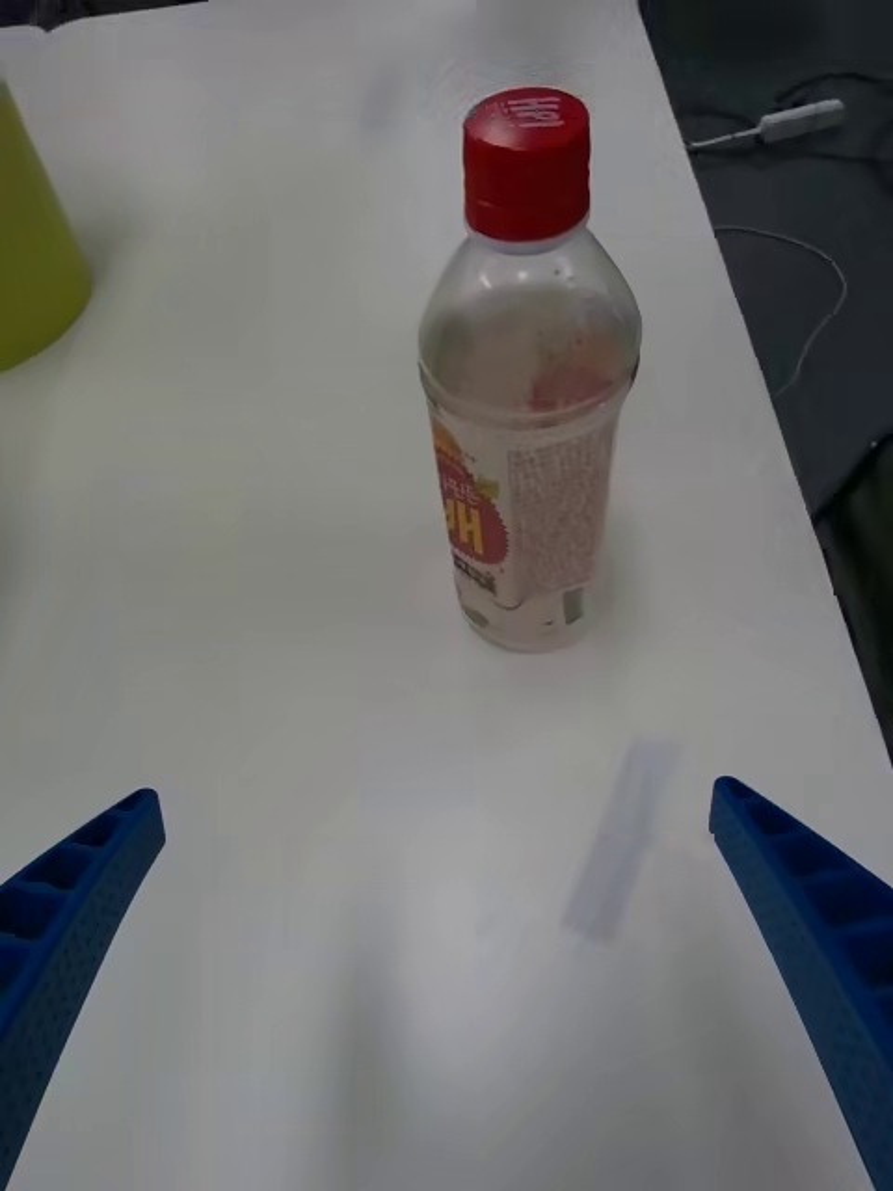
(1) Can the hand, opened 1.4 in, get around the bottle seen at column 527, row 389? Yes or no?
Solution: No
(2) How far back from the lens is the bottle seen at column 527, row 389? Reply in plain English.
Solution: The camera sees the bottle seen at column 527, row 389 at a depth of 20.4 cm.
